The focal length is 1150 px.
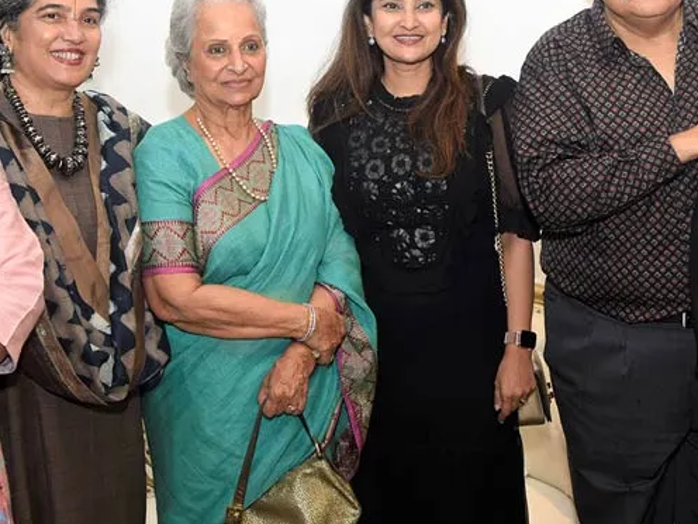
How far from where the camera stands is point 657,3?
7.93ft

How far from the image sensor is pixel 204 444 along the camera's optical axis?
255 cm

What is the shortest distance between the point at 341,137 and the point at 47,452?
36.3 inches

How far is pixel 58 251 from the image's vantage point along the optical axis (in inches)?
94.3

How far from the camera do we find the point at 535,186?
2.49 meters

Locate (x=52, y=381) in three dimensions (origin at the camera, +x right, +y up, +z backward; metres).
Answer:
(-0.59, -0.24, -2.43)

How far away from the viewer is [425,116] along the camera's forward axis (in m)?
2.59

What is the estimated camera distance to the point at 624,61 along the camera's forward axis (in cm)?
252

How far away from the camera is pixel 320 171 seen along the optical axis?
260cm

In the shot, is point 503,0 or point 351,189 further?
point 503,0

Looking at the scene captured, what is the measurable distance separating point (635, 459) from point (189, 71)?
1.29m

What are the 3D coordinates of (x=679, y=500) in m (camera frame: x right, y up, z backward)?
(0.73, -0.53, -2.49)

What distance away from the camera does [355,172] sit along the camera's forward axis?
2.61 m

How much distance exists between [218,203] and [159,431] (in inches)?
20.8

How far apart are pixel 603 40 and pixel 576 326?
0.65 m

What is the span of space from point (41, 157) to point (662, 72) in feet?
4.36

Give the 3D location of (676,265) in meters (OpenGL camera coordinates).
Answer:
(0.70, -0.01, -2.42)

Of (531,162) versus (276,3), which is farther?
(276,3)

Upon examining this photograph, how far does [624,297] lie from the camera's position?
2.48 metres

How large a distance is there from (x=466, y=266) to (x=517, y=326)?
0.68ft
